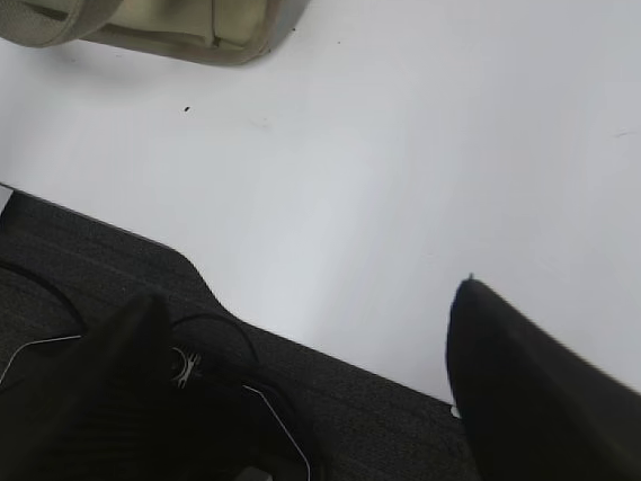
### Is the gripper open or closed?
The gripper is open, with its two fingers wide apart.

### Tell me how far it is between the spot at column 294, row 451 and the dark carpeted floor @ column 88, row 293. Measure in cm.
49.5

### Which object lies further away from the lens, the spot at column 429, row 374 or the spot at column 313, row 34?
spot at column 313, row 34

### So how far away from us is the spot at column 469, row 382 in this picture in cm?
11.0

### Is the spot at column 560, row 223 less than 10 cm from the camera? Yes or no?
No.

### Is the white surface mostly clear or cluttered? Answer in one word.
Clear

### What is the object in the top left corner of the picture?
It is a beige fabric item with a strap, which looks like part of a bag.

